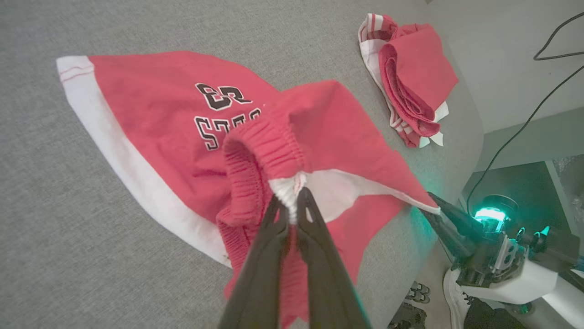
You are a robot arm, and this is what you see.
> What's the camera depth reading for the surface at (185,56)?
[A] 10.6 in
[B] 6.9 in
[B] 6.9 in
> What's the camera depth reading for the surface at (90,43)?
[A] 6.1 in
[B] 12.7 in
[A] 6.1 in
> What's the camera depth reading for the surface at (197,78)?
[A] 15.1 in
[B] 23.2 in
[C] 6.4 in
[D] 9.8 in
[C] 6.4 in
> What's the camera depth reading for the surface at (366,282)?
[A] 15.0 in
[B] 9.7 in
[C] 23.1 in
[B] 9.7 in
